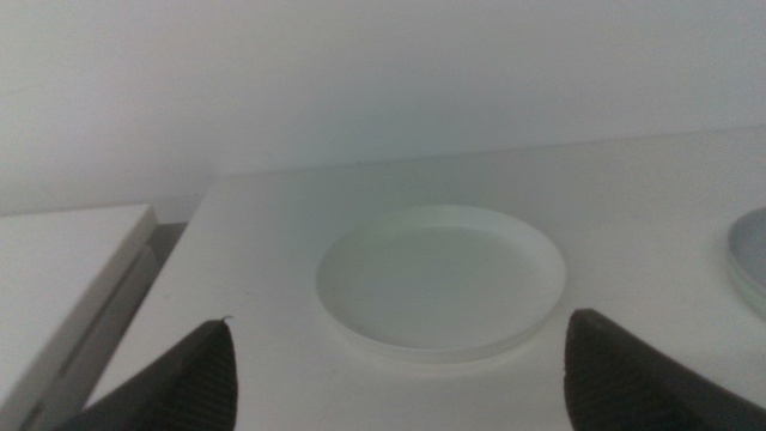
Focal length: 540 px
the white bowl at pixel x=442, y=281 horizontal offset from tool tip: right: 4 cm
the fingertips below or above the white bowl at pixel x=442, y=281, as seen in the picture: below
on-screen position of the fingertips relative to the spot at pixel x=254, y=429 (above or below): above
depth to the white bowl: 41 cm
